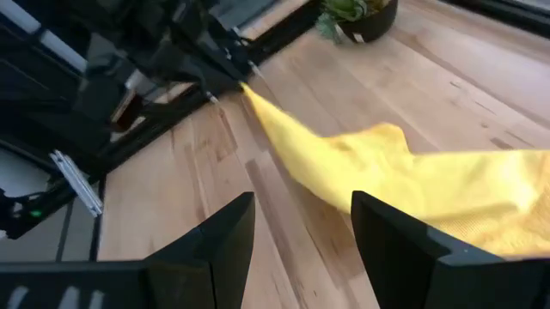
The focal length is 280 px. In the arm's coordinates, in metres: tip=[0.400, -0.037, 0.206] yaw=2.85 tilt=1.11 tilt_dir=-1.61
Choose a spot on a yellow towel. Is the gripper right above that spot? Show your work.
Yellow towel: pixel (476, 192)
Going straight down, the gripper lands at: (397, 306)
Offset right in the picture ≈ 0.098 m
Offset up in the picture ≈ 0.087 m
Picture right, in the arm's axes = (cos(yaw), sin(yaw)) = (cos(2.85), sin(2.85)) = (-0.958, 0.287)
Picture up, in the arm's axes = (-sin(yaw), cos(yaw)) = (-0.287, -0.958)
Move = offset right · picture right + offset up · picture up = 0.098 · (-0.958, 0.287) + 0.087 · (-0.287, -0.958) = (-0.119, -0.055) m
Goal = tip + move = (0.400, -0.037) + (-0.119, -0.055) = (0.281, -0.092) m
Length of the move = √((-0.119)² + (-0.055)²) = 0.131 m
Lined up (within 0.02 m)? 0.131 ≥ 0.02, so no
